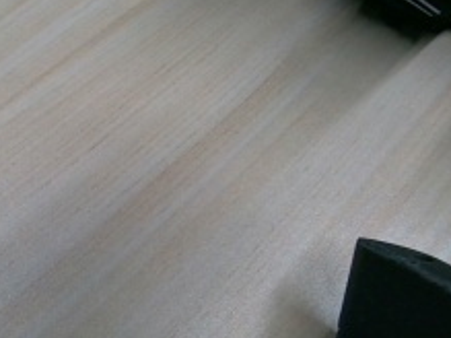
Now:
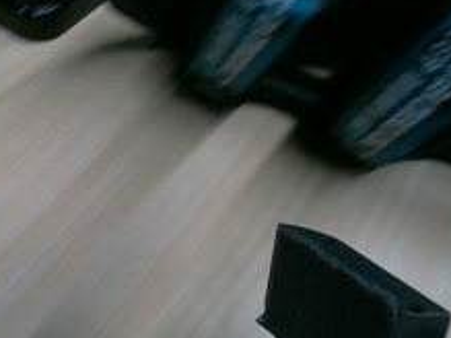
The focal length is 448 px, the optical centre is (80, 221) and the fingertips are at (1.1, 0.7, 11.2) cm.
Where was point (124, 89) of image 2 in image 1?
[299, 2]
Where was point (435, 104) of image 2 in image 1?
out of view
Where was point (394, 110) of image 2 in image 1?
out of view
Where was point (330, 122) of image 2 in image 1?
out of view
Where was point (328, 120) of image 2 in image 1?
out of view
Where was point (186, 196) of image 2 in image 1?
[379, 130]
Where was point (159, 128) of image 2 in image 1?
[343, 50]
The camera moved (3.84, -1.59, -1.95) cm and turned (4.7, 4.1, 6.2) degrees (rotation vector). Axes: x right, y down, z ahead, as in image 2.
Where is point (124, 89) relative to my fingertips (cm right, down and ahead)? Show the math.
In image 1: (299, 2)
Lens distortion: small
With the camera's turn undone = (299, 2) rotated by (-4.7, -4.1, -6.2) degrees = (232, 32)
Shift in x = 232 - 124 = 108 px
Pixels from centre = 232 - 80 = 152 px
Depth = (focal length × move right - pixels from centre × move ahead) / shift = (448 × 3.84 - 152 × (-1.95)) / 108 = (1720.32 - (-296.4)) / 108 = 2016.72 / 108 = 18.7 cm
Right of the camera = (x - centre x) × depth / focal length = (124 - 80) × 18.7 / 448 = 1.8 cm
Down from the camera = (y - centre y) × depth / focal length = (89 - 221) × 18.7 / 448 = -5.5 cm
Offset = (right, down, depth) - fingertips = (1.8, -5.5, 18.7) - (1.1, 0.7, 11.2) = (0.7, -6.2, 7.5) cm
Between the fingers? no
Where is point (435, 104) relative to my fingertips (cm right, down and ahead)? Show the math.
In image 1: out of view, so can't triangulate
Depth by eye ≈ 13.1 cm
Right of the camera = (x - centre x) × depth / focal length = (435 - 80) × 13.1 / 448 = 10.4 cm
Down from the camera = (y - centre y) × depth / focal length = (104 - 221) × 13.1 / 448 = -3.4 cm
Offset = (right, down, depth) - fingertips = (10.4, -3.4, 13.1) - (1.1, 0.7, 11.2) = (9.3, -4.1, 1.9) cm
Between the fingers? no
